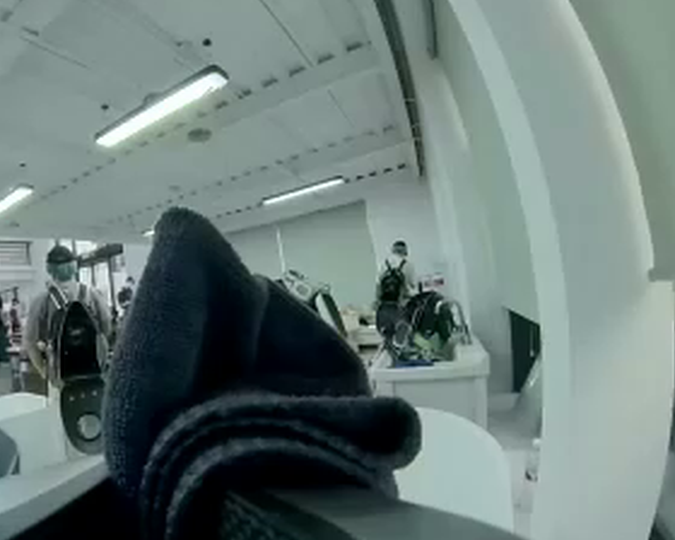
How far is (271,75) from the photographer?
2.770m

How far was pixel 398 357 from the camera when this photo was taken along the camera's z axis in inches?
78.52

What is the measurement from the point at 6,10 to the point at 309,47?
81.35 inches

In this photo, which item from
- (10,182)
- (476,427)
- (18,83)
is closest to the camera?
(476,427)

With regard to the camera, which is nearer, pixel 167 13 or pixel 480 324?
pixel 167 13

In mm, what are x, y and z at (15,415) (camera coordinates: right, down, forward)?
(-1936, 995, 1568)

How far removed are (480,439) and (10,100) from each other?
131.57 inches

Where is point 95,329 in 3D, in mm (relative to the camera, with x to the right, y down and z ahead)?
(-1285, 339, 1652)

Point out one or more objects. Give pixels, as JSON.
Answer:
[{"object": "cloth", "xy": [222, 386]}]

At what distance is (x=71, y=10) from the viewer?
1.362 metres

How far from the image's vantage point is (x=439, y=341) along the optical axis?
6.976ft

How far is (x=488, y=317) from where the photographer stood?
7.595 ft

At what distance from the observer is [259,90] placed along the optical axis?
113.48 inches

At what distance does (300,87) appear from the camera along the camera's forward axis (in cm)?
282.4

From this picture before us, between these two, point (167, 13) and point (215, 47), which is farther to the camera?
point (215, 47)

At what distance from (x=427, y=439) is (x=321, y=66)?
263.2 centimetres

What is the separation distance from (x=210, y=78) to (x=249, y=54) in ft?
1.862

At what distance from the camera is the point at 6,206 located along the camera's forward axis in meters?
2.612
